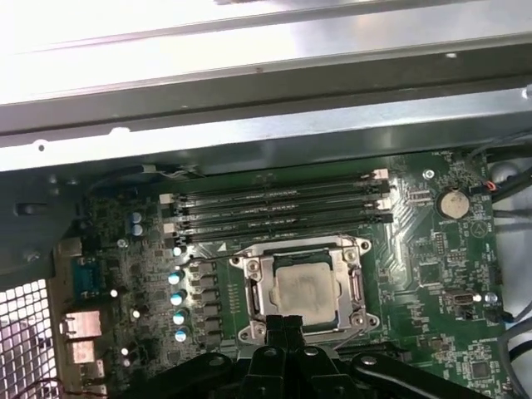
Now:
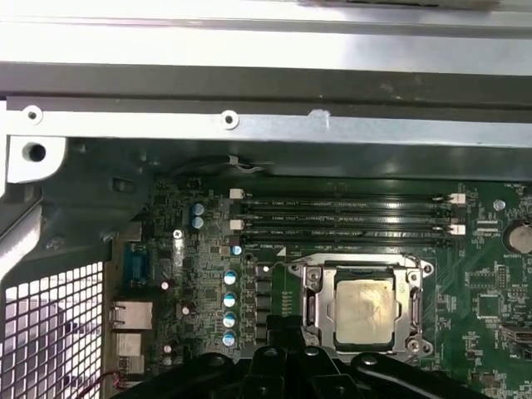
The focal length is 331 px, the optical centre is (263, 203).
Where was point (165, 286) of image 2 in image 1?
[114, 293]
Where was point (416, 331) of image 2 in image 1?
[359, 306]
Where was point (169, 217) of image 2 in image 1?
[113, 228]
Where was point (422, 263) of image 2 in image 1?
[358, 240]
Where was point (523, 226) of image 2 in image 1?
[453, 192]
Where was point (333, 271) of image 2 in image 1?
[271, 259]
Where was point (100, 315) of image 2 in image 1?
[48, 328]
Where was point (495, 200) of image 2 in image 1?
[423, 170]
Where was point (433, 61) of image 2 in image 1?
[353, 40]
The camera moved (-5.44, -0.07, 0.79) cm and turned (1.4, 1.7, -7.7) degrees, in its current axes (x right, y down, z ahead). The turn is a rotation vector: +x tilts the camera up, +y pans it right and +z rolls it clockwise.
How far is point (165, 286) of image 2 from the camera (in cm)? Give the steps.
Same point in image 1: (114, 293)
Lens distortion: small
Corrected for the turn = (114, 293) rotated by (-1.4, -1.7, 7.7) degrees = (90, 281)
Disparity in x = 90 - 165 = -75 px
Pixels from centre = 90 - 263 = -173 px
Depth = (focal length · move right - pixels from centre · move ahead) / disparity = (331 · (-5.44) - (-173) · 0.79) / (-75) = (-1800.64 - (-136.67)) / (-75) = -1663.97 / (-75) = 22.2 cm
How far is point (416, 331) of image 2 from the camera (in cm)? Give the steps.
Same point in image 1: (359, 306)
Lens distortion: small
Corrected for the turn = (359, 306) rotated by (-1.4, -1.7, 7.7) degrees = (334, 325)
Disparity in x = 334 - 416 = -82 px
Pixels from centre = 334 - 263 = 71 px
Depth = (focal length · move right - pixels from centre · move ahead) / disparity = (331 · (-5.44) - 71 · 0.79) / (-82) = (-1800.64 - 56.09) / (-82) = -1856.73 / (-82) = 22.6 cm
